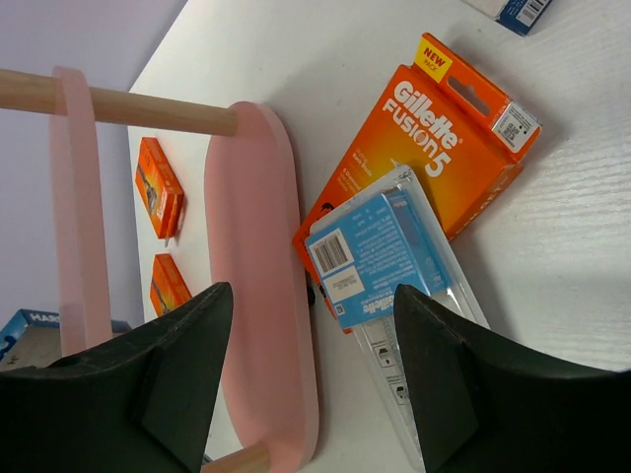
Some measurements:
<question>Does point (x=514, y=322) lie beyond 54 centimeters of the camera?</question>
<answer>no</answer>
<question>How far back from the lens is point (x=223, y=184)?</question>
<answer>44.7 centimeters</answer>
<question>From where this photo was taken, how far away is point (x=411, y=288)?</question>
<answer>13.3 centimeters</answer>
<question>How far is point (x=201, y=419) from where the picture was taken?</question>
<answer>11.1 centimeters</answer>
